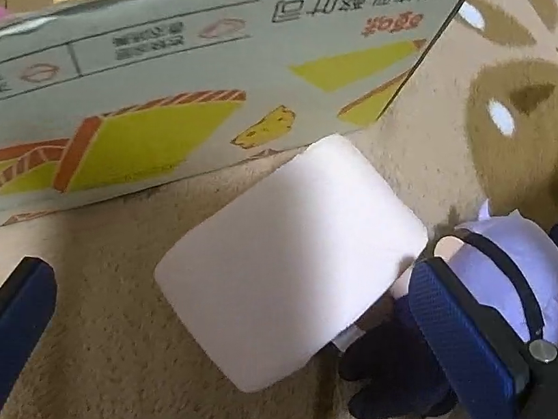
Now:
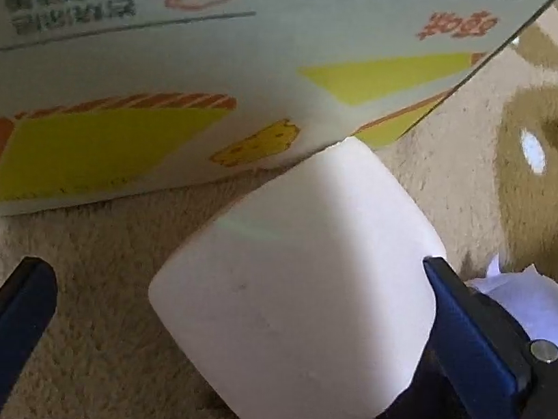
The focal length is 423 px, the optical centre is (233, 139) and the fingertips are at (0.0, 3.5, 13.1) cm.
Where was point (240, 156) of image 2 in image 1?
[255, 138]
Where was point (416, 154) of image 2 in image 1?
[397, 129]
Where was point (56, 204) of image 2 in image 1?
[119, 191]
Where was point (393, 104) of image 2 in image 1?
[362, 88]
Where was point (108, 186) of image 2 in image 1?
[159, 173]
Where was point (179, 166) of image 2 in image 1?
[211, 151]
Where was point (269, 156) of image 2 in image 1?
[275, 138]
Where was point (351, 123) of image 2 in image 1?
[333, 106]
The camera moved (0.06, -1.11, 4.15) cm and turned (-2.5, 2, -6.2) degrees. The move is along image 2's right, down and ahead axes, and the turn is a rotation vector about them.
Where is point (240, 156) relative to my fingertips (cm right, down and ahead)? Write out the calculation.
Same point in image 1: (255, 138)
Lens distortion: small
Without the rotation = (255, 138) rotated by (2.5, -2, 6.2) degrees = (241, 121)
Parallax in y = 121 - 156 = -35 px
Pixels from centre = 121 - 139 = -18 px
Depth = (focal length * move down - pixels from centre * move ahead) / parallax = (423 * (-1.11) - (-18) * 4.15) / (-35) = (-469.53 - (-74.7)) / (-35) = -394.83 / (-35) = 11.3 cm
Right of the camera = (x - centre x) * depth / focal length = (240 - 233) * 11.3 / 423 = 0.2 cm
Down from the camera = (y - centre y) * depth / focal length = (156 - 139) * 11.3 / 423 = 0.5 cm
From the fingertips = (right, down, depth) - fingertips = (0.2, 0.5, 11.3) - (0.0, 3.5, 13.1) = (0.2, -3.0, -1.8) cm
Would the fingertips close on that exact spot? no
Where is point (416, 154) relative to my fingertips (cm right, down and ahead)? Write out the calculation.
Same point in image 1: (397, 129)
Lens distortion: too large to triangulate
Depth by eye: about 15.5 cm
Right of the camera: about 7.2 cm
Down from the camera: about 0.6 cm
From the fingertips = (right, down, depth) - fingertips = (7.2, 0.6, 15.5) - (0.0, 3.5, 13.1) = (7.2, -2.9, 2.4) cm
Would the fingertips close on that exact spot? no
